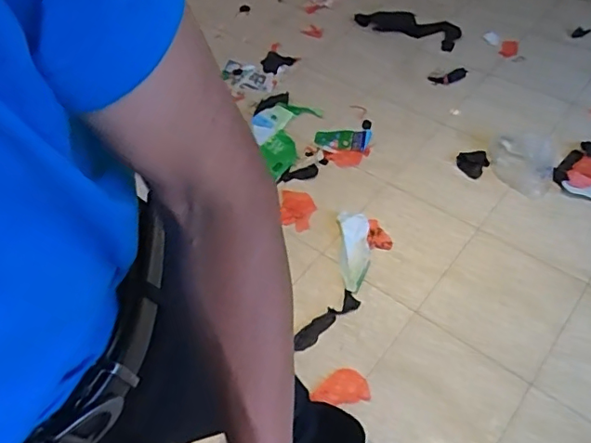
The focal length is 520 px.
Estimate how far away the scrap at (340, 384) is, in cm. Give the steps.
Edge pixels: (311, 394), (368, 384)
Actual span ≈ 13.4 cm
Apparent span = √((368 - 311)² + (394 - 384)²) = 58 px
Distance = focal length · actual span / apparent span = 520 · 13.4 / 58 = 120.1 cm
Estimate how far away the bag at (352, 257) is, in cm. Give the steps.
Edge pixels: (350, 213), (354, 293)
Actual span ≈ 21.1 cm
Apparent span = √((354 - 350)² + (293 - 213)²) = 80 px
Distance = focal length · actual span / apparent span = 520 · 21.1 / 80 = 137.2 cm
